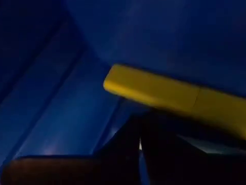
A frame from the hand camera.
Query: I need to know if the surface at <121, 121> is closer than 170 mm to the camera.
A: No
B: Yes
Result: B
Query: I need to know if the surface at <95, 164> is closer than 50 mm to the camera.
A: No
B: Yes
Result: B
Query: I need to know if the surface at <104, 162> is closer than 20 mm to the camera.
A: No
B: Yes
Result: A
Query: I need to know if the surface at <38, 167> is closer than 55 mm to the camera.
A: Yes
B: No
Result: A
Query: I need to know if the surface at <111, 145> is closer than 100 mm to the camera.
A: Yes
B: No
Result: A
